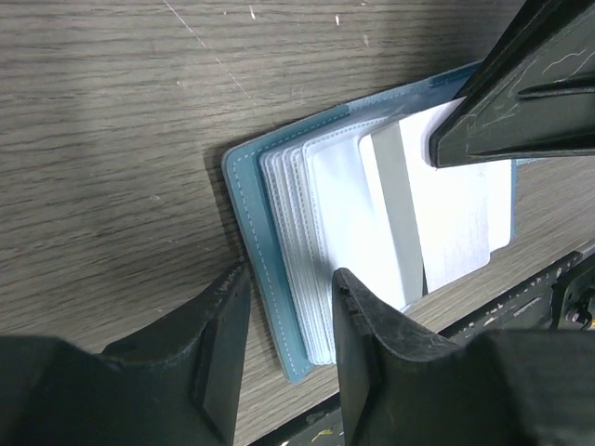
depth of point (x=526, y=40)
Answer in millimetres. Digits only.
139

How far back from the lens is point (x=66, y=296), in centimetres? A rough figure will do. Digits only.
12

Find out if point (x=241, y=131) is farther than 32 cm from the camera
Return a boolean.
False

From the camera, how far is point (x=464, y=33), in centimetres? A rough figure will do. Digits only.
18

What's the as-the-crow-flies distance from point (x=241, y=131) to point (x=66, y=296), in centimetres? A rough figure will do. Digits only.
7

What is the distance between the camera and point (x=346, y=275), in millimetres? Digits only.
127

